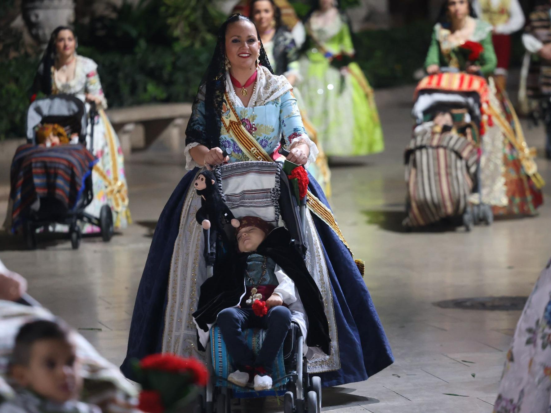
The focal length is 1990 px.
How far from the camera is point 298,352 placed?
839cm

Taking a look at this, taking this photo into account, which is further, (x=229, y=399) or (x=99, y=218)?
(x=99, y=218)

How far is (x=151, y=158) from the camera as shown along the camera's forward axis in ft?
93.3

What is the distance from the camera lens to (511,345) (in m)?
7.41

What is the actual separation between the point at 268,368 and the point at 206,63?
22416 millimetres

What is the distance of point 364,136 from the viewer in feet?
81.1

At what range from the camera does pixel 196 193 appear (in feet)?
29.9

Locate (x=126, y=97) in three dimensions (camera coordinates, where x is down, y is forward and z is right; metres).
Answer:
(-1.60, 29.22, -2.19)

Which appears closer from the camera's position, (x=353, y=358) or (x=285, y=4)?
(x=353, y=358)

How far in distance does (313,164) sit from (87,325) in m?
6.58

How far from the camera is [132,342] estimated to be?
383 inches

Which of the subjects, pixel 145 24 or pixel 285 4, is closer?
pixel 285 4

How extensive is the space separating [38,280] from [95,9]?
20073 mm

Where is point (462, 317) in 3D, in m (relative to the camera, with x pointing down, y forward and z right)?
(0.69, 12.37, 1.16)

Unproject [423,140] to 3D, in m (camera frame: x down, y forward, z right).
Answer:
(-0.58, 17.51, 1.30)

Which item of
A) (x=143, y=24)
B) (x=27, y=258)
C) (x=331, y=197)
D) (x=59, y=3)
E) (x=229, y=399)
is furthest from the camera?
(x=143, y=24)

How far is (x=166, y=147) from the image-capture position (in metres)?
30.3

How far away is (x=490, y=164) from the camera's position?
737 inches

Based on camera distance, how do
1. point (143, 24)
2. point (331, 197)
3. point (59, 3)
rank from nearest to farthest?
1. point (331, 197)
2. point (59, 3)
3. point (143, 24)

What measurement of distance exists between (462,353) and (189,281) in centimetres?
230

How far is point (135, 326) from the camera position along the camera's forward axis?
9753mm

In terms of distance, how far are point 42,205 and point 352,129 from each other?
835 centimetres

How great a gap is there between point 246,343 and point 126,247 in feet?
28.0
